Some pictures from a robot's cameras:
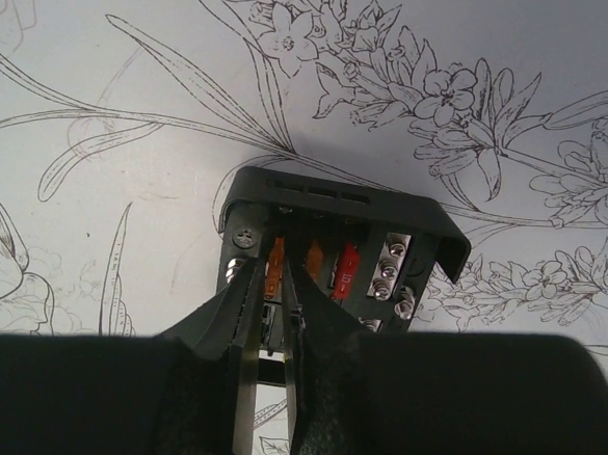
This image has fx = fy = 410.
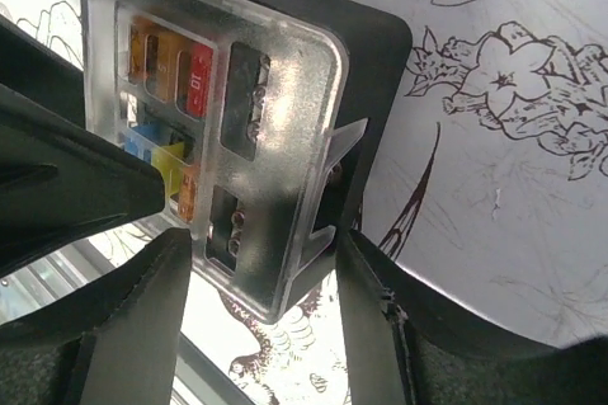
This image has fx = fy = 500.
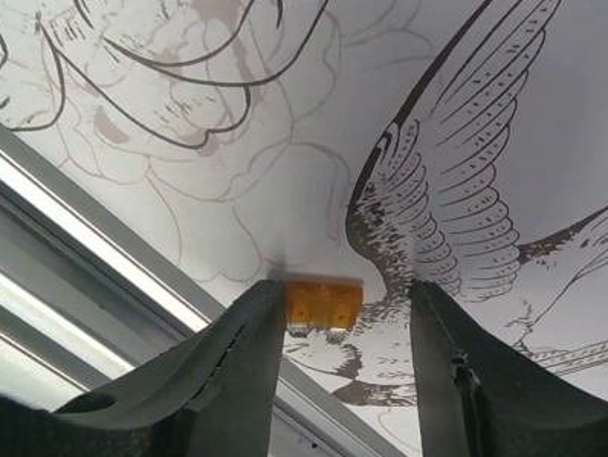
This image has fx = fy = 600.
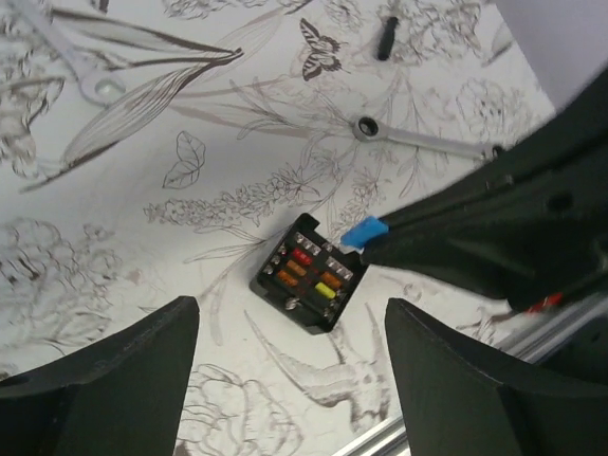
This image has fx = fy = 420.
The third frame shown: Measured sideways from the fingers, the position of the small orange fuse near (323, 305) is 0.2 centimetres left.
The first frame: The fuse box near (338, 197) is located 3.8 centimetres from the end effector's fingertips.
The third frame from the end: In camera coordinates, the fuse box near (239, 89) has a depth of 12.0 centimetres.
